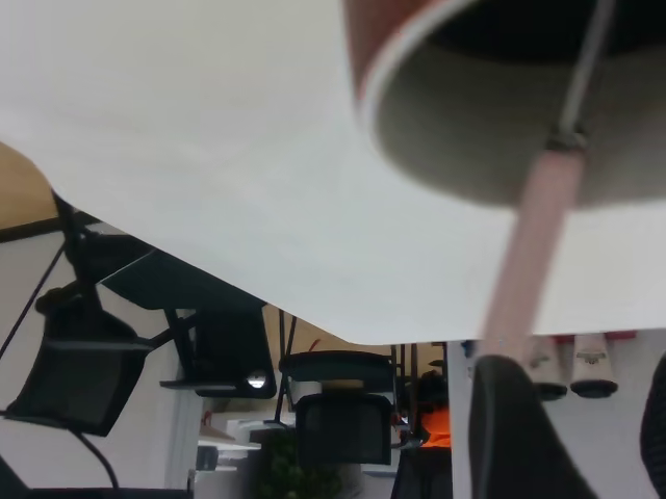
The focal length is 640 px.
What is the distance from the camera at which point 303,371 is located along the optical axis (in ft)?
7.605

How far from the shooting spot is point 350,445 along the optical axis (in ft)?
8.041

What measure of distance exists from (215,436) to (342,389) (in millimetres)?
675

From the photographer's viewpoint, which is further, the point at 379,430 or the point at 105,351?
the point at 379,430

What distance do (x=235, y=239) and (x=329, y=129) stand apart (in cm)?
13.9

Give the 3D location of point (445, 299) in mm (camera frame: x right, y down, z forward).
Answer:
(79, 32, 477)

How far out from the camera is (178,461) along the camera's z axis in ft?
5.581

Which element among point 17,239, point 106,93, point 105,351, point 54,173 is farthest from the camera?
point 17,239

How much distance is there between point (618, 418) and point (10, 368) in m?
1.612

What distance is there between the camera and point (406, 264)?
1.340 feet

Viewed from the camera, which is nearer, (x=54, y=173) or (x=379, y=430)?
(x=54, y=173)

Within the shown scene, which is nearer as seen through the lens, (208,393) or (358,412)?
(208,393)

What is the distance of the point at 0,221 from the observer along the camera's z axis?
2081 mm

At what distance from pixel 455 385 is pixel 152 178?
44.56 inches

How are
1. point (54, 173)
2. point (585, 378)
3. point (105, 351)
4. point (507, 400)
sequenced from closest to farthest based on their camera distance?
point (507, 400)
point (54, 173)
point (585, 378)
point (105, 351)

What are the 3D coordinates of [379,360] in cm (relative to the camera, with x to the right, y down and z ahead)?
(14.4, 37.7, 232.7)

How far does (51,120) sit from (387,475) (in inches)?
136.21

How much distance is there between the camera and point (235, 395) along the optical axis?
1.672 meters

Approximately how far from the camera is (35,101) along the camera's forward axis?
270 mm

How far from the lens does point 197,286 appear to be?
4.963ft

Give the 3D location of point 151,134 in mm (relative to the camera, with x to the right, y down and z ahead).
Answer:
(-84, -55, 286)

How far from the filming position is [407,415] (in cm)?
237.1

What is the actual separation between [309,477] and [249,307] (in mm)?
2240
